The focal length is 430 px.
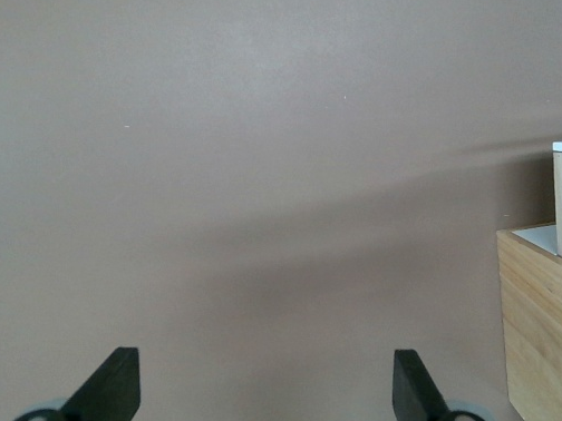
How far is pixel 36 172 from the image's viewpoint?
56.7 centimetres

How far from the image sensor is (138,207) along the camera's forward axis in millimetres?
574

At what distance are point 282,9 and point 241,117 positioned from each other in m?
0.140

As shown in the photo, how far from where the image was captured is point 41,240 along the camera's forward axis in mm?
588

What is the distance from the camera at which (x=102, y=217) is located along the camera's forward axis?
1.900 feet

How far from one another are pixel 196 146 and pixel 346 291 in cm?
27.8

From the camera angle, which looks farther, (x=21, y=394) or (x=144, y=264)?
(x=21, y=394)

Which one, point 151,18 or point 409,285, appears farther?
point 409,285

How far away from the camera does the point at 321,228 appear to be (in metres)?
0.573

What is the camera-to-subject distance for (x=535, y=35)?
20.13 inches

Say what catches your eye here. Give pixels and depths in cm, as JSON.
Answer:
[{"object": "casing", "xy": [560, 336], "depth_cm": 44.6}]

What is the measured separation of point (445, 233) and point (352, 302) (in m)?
0.156

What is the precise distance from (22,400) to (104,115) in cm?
43.3

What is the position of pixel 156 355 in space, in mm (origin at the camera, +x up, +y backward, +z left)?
(-205, -622, 175)

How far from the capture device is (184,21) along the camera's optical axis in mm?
520

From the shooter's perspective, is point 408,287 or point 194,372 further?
point 194,372

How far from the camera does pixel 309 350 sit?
613mm

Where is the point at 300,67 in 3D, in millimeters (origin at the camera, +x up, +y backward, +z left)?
(177, -528, -24)
